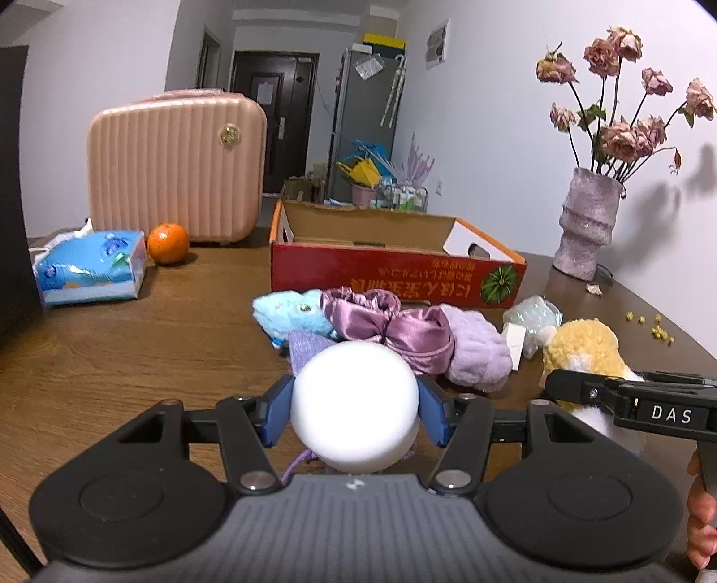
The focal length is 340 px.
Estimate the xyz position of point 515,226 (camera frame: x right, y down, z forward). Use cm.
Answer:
(61.8, -28.7, 118.8)

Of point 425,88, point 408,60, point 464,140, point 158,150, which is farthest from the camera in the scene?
point 408,60

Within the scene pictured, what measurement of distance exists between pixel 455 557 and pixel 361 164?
2731 mm

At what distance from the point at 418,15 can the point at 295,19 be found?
203.8 cm

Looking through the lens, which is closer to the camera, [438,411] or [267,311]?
[438,411]

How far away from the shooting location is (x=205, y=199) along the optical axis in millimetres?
449

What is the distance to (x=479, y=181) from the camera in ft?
4.731

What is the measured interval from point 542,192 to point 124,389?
4.110 feet

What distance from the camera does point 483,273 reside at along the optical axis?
39.3cm

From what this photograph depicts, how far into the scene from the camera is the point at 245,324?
32.0cm

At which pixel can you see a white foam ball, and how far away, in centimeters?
(355,406), 12.1 centimeters

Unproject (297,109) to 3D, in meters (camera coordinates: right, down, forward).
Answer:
(-0.811, -2.599, 3.994)

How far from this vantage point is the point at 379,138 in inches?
109.66

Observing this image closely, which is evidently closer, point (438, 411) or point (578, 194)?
point (438, 411)

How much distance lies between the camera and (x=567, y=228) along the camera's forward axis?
2.008 ft

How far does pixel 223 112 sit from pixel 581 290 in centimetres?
70.2

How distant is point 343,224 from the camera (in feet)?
1.838

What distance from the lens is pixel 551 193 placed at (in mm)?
970
